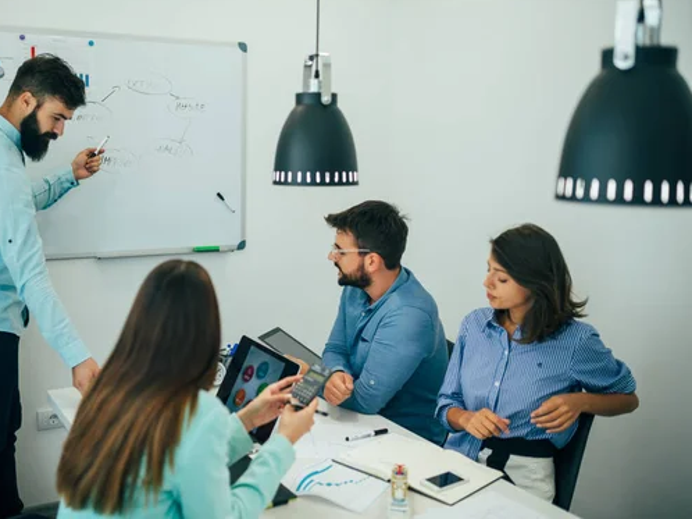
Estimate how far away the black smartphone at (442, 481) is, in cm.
179.2
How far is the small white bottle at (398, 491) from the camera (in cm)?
163.4
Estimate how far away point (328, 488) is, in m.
1.806
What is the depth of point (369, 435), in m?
2.121
